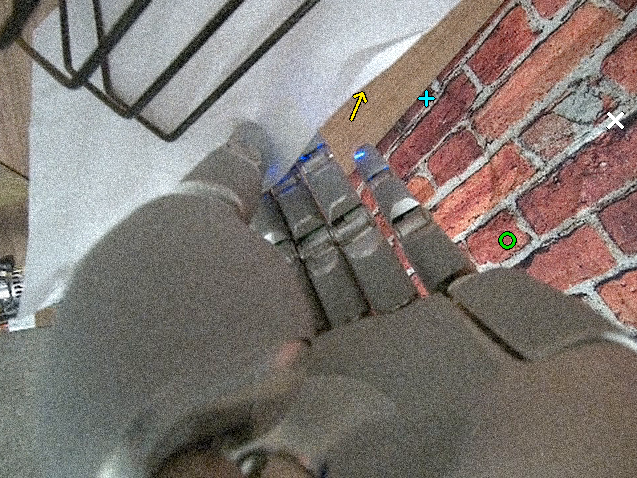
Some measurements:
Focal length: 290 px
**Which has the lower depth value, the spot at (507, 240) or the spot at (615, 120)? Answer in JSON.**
{"estimate": "spot at (615, 120)"}

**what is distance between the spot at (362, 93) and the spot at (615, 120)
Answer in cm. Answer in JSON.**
{"estimate_cm": 32.1}

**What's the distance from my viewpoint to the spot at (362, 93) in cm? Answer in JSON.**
{"estimate_cm": 46.9}

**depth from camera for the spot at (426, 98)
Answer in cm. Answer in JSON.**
{"estimate_cm": 51.3}

